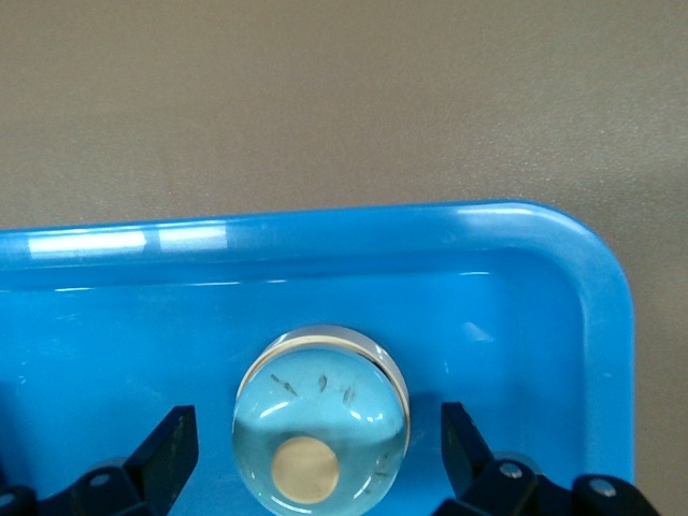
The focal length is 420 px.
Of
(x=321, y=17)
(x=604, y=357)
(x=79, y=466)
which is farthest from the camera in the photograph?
(x=79, y=466)

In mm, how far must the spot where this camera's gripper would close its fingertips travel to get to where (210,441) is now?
48

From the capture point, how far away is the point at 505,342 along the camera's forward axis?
0.501 ft

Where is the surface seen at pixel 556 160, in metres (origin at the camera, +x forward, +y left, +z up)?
(0.149, -0.076, 0.036)

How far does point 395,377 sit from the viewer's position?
0.144m

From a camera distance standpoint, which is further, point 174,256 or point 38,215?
point 38,215

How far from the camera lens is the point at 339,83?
15.4 centimetres

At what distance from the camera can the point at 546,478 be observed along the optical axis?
4.17 inches

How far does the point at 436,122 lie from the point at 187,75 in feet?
0.318

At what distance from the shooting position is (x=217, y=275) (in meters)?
0.158

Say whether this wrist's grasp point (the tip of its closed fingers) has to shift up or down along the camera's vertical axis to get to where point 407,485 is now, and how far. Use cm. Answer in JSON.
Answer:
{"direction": "down", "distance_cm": 2.9}

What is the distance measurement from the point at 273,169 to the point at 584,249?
0.109 meters

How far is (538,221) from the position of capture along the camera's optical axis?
119 millimetres

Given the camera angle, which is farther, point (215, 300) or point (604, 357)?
point (215, 300)

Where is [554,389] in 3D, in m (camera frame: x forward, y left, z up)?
(0.138, -0.069, -0.043)

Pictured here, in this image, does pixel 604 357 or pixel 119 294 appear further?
pixel 119 294

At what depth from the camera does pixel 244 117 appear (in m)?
0.159

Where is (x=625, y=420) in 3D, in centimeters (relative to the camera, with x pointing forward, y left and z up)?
(12.4, -8.4, -4.8)

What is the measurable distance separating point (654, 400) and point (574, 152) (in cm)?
9.6

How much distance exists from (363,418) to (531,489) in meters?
0.049

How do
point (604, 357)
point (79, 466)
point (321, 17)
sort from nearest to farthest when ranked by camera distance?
point (604, 357) → point (321, 17) → point (79, 466)

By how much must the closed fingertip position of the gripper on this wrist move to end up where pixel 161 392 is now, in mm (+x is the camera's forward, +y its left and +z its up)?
(6, 65, 5)

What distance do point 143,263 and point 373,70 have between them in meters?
0.105

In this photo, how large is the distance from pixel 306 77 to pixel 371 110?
0.027 meters

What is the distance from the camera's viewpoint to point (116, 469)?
0.353 feet

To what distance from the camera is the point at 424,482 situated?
16.2 centimetres

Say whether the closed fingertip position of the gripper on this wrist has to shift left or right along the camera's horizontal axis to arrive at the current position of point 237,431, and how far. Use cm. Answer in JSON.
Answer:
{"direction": "left", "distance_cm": 2.4}
